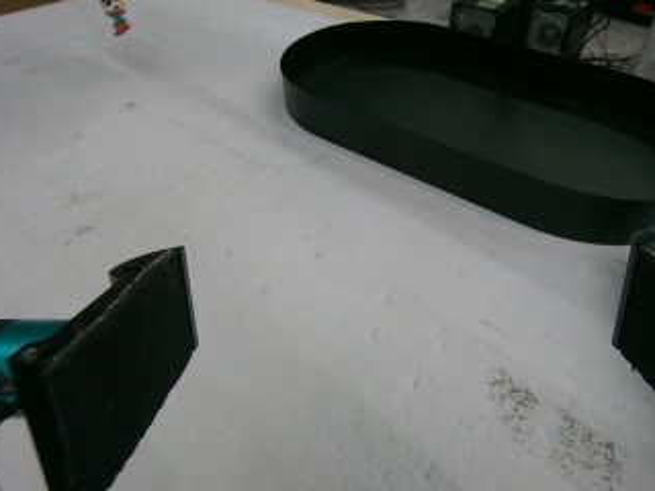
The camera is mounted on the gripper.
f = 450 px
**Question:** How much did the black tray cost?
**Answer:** The photo doesn't show what the tray cost, so I can't tell.

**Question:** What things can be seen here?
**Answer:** A black tray, a small colourful figure, a white surface, gripper fingers and some background equipment

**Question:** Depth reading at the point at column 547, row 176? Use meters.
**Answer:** 0.259 metres

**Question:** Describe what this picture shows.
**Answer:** A gripper's two dark fingers are over a scuffed white surface with a black, round-ended tray and a small colourful figure on it, and there is some equipment with cables in the background.

